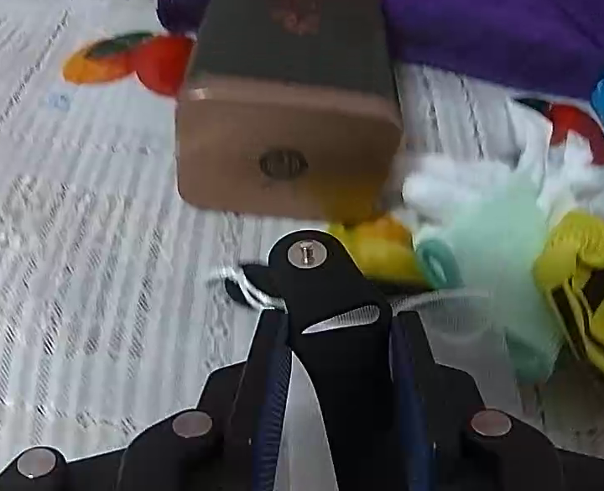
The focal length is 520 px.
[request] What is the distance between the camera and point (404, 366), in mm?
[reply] Roughly 101 mm from the viewpoint.
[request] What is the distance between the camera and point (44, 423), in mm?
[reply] Roughly 151 mm from the viewpoint.
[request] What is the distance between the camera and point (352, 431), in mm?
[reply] Roughly 115 mm from the viewpoint.
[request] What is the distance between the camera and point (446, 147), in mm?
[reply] Roughly 253 mm from the viewpoint.
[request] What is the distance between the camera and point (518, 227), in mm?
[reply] Roughly 185 mm from the viewpoint.
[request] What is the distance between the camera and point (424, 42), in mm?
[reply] Roughly 271 mm from the viewpoint.
